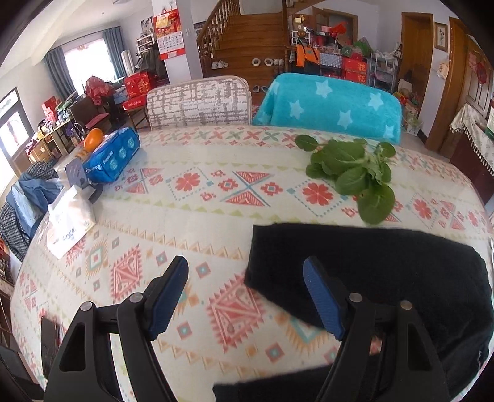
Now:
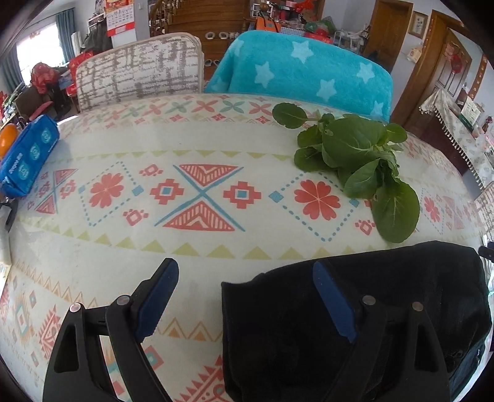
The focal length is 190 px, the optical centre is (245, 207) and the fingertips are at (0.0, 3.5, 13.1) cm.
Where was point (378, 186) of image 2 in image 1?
[364, 188]
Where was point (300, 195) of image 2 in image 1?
[306, 191]
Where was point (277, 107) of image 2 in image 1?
[297, 137]
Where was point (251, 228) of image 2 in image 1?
[274, 205]
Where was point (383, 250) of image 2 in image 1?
[361, 227]
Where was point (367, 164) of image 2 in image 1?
[349, 171]
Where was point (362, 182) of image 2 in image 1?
[348, 184]
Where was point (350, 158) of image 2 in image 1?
[341, 168]
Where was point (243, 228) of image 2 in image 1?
[270, 205]
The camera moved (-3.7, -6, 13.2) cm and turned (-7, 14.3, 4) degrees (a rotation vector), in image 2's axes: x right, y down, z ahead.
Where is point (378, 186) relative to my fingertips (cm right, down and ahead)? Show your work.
Match in image 1: (364, 188)
Lens distortion: large, but it mostly cancels out here
With the camera's turn undone = (364, 188) rotated by (7, -14.3, -4) degrees = (305, 162)
Disparity in x = 305 − 378 = -73 px
Pixels from centre = 305 − 245 = 60 px
Depth = (focal length × move right − pixels from centre × move ahead) / disparity = (190 × (-3.7) − 60 × 13.2) / (-73) = (-703 − 792) / (-73) = -1495 / (-73) = 20.5 cm
Right of the camera ≈ 17.4 cm
Down from the camera ≈ -2.8 cm
From the fingertips = (right, down, depth) − fingertips = (17.4, -2.8, 20.5) − (0.0, 3.5, 13.1) = (17.4, -6.3, 7.4) cm
Would the fingertips close on that exact spot? no
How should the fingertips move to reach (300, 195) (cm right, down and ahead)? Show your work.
Match in image 1: (306, 191)
Lens distortion: small
With the camera's turn undone = (306, 191) rotated by (7, -14.3, -4) degrees = (255, 166)
Disparity in x = 255 − 300 = -45 px
Pixels from centre = 255 − 245 = 10 px
Depth = (focal length × move right − pixels from centre × move ahead) / disparity = (190 × (-3.7) − 10 × 13.2) / (-45) = (-703 − 132) / (-45) = -835 / (-45) = 18.6 cm
Right of the camera = (x − centre x) × depth / focal length = (300 − 245) × 18.6 / 190 = 5.4 cm
Down from the camera = (y − centre y) × depth / focal length = (195 − 207) × 18.6 / 190 = -1.2 cm
From the fingertips = (right, down, depth) − fingertips = (5.4, -1.2, 18.6) − (0.0, 3.5, 13.1) = (5.4, -4.7, 5.5) cm
Would the fingertips close on that exact spot? no
